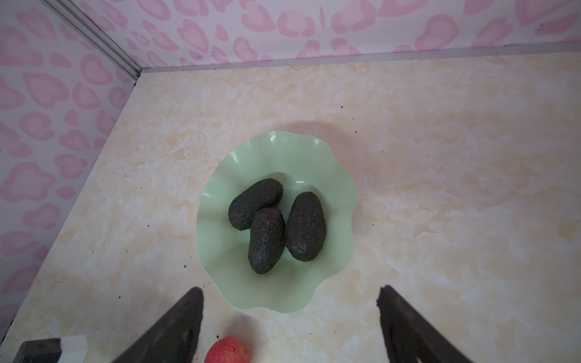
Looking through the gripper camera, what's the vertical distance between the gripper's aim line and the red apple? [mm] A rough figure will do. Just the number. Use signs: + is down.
+199
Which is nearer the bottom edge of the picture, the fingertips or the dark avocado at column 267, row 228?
the fingertips
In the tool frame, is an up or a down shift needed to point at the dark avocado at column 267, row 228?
down
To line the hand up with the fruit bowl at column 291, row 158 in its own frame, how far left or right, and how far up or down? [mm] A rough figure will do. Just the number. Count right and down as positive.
[+8, +25]
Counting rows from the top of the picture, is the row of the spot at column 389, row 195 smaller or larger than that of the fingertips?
smaller
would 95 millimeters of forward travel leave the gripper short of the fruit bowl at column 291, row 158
yes
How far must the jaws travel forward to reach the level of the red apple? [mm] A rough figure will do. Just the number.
74
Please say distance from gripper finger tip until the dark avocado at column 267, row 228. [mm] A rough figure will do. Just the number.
182
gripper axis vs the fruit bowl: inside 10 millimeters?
no
